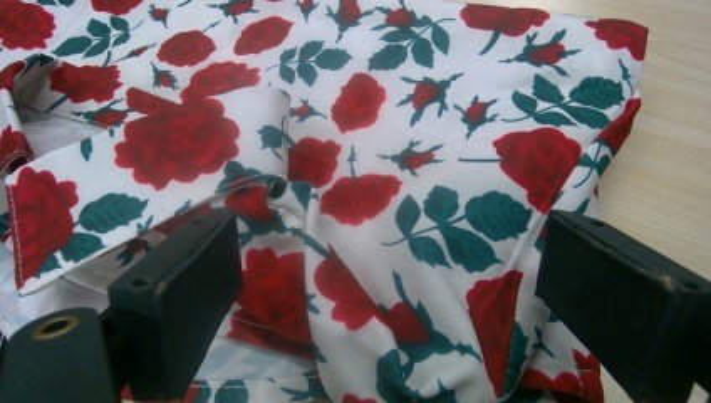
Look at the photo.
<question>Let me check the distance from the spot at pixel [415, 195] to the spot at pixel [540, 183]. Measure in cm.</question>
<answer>Approx. 4.3 centimetres</answer>
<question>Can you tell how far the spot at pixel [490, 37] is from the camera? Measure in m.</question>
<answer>Approx. 0.161 metres</answer>
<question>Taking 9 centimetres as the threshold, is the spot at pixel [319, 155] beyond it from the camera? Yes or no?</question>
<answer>Yes</answer>
